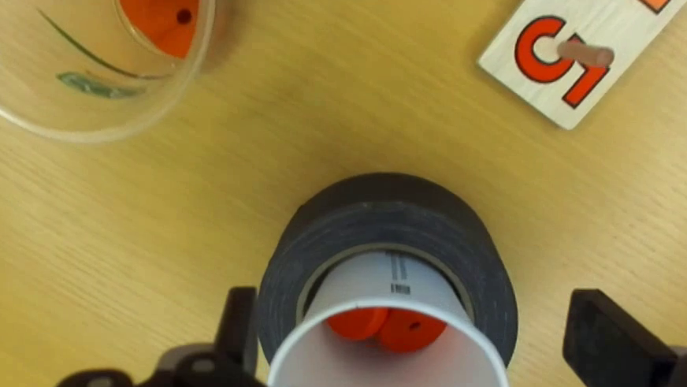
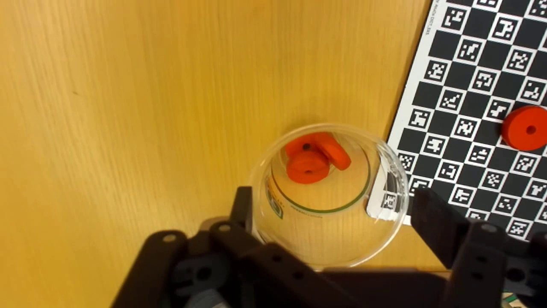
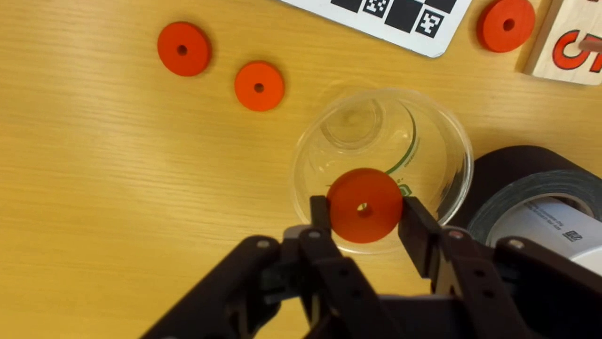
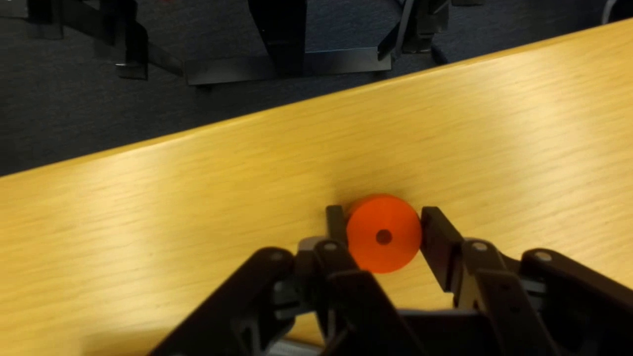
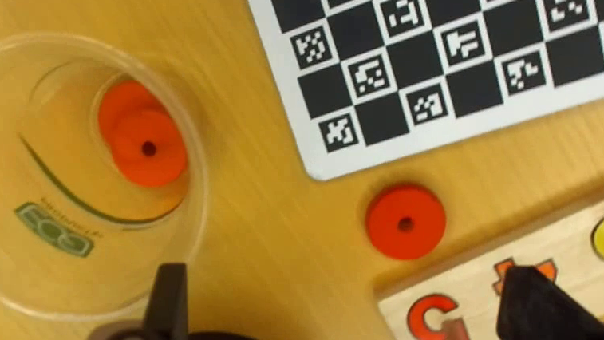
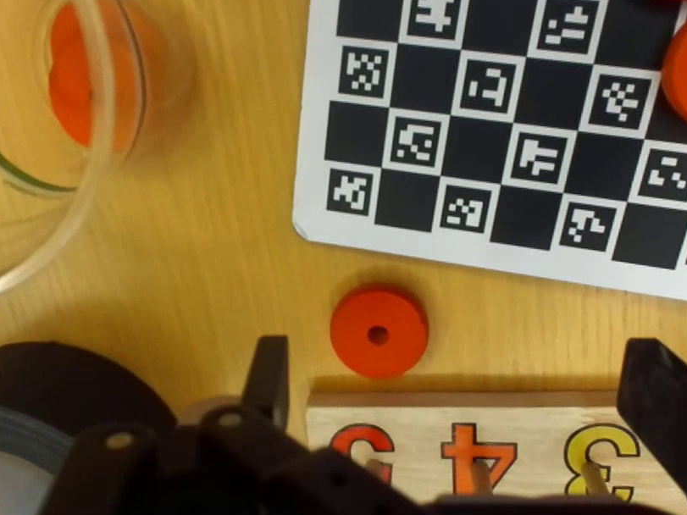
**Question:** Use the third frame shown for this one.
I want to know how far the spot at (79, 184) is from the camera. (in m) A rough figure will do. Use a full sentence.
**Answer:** The camera sees the spot at (79, 184) at a depth of 0.30 metres.

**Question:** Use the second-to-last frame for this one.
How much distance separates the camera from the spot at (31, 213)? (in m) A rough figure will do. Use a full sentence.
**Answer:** The distance from the camera to the spot at (31, 213) is 0.22 metres.

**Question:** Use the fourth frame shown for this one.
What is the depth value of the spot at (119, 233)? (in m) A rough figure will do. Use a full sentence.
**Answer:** Measured from the camera, the spot at (119, 233) is 0.18 metres away.

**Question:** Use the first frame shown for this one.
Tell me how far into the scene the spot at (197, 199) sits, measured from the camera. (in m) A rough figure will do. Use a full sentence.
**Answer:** The spot at (197, 199) lies at roughly 0.31 metres from the camera.

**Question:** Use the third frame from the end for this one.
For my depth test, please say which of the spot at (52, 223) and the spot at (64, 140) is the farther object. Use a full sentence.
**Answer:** Of the spot at (52, 223) and the spot at (64, 140), the one sitting further away is the spot at (64, 140).

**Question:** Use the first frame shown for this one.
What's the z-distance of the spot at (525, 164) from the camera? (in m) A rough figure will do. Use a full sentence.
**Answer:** The camera depth at the spot at (525, 164) is 0.29 metres.

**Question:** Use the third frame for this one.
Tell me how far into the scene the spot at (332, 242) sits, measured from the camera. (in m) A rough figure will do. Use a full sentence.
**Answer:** The camera's distance to the spot at (332, 242) comes out to 0.12 metres.

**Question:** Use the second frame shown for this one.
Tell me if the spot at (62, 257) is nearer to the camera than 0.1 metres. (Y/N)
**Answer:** N

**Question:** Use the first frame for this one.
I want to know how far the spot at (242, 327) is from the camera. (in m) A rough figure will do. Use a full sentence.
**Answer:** The camera depth at the spot at (242, 327) is 0.13 metres.

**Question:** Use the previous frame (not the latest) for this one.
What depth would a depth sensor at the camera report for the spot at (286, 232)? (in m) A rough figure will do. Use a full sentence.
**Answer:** Seen from the camera, the spot at (286, 232) lies at a depth of 0.29 metres.

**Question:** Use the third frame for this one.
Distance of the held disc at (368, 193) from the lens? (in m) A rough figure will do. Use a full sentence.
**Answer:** The z-distance from the camera to the held disc at (368, 193) is 0.16 metres.

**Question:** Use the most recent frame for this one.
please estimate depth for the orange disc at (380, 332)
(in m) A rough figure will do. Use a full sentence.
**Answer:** The camera is separated from the orange disc at (380, 332) by 0.23 metres.

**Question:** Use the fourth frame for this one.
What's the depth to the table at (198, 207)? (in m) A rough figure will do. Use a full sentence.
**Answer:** From where the picture was taken, the table at (198, 207) is about 0.18 metres away.

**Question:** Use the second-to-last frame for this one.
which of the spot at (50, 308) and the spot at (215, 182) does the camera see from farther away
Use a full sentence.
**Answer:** Comparing how far the spot at (50, 308) and the spot at (215, 182) are from the camera, the farther is the spot at (215, 182).

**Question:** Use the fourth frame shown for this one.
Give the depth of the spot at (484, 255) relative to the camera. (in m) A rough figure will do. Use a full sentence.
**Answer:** Measured from the camera, the spot at (484, 255) is 0.12 metres away.

